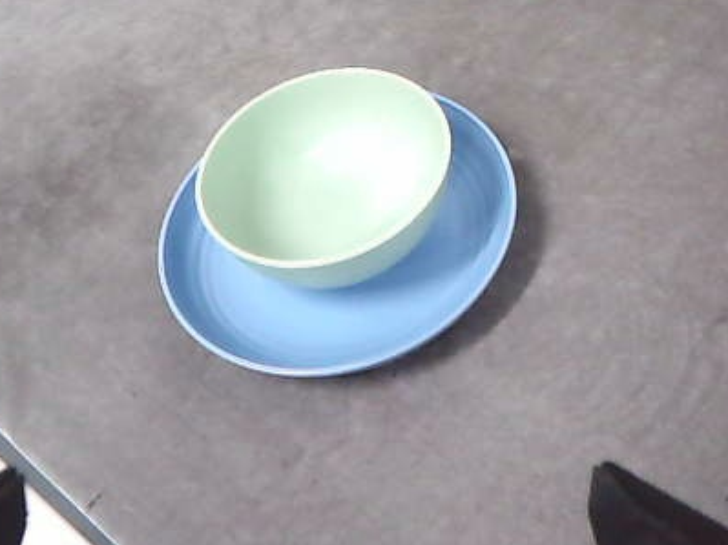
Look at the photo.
Q1. At which pixel can you see a bowl, and how far away, in centimeters? Answer 'null' if you can't see it.
A1. [327, 174], 47.7 centimeters

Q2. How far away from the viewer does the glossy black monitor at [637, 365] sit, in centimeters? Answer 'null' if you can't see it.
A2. null

Q3. What's the range from the camera to the plate at [469, 252], in centimeters? Answer 'null' if you can't see it.
A3. 43.4

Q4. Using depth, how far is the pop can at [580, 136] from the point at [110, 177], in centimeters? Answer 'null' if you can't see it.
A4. null

